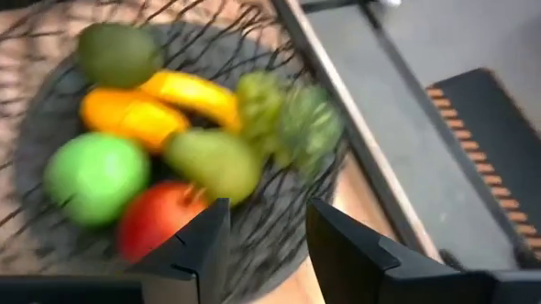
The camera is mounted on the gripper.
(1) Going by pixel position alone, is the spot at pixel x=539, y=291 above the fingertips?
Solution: No.
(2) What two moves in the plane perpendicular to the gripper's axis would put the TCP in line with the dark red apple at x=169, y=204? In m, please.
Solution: Move 0.071 metres left and 0.059 metres down.
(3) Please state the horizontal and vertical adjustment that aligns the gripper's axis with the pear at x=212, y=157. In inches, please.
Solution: It's 1.5 inches left and 1.1 inches down in the gripper's frame.
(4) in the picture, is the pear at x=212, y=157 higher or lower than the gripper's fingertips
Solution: In the picture, the pear at x=212, y=157 appears higher than the gripper's fingertips.
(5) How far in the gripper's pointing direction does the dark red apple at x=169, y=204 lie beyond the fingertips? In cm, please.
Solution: The dark red apple at x=169, y=204: 11.4 centimetres.
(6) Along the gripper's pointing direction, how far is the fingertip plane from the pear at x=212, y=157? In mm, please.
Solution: 140 millimetres in the pointing direction.
